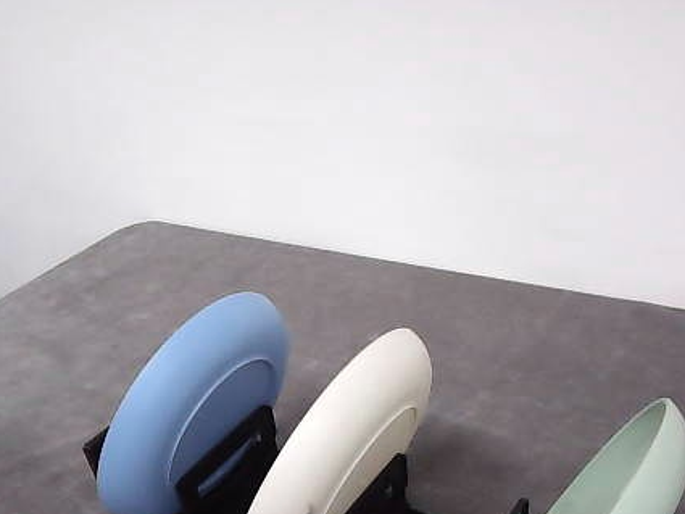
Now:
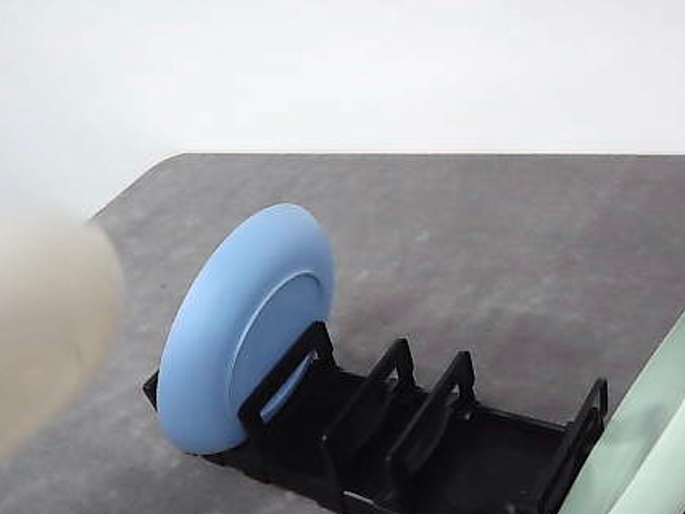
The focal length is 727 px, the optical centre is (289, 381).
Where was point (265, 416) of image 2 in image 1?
[202, 491]
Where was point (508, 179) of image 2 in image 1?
[456, 296]
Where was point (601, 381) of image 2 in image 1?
[524, 500]
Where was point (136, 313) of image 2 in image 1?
[83, 369]
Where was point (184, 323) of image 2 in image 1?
[139, 392]
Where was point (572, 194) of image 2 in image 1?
[513, 319]
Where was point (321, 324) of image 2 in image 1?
[268, 409]
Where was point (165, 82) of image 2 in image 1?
[145, 153]
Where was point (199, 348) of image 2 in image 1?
[149, 418]
